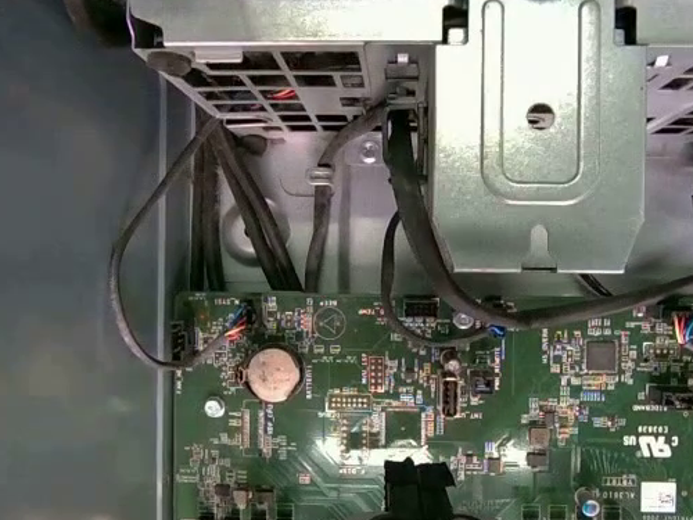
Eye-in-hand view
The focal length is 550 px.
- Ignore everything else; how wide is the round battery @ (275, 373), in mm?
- 22 mm
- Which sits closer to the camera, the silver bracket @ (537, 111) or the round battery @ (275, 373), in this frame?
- the silver bracket
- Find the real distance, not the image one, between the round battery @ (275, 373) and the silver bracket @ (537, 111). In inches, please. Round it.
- 5 in
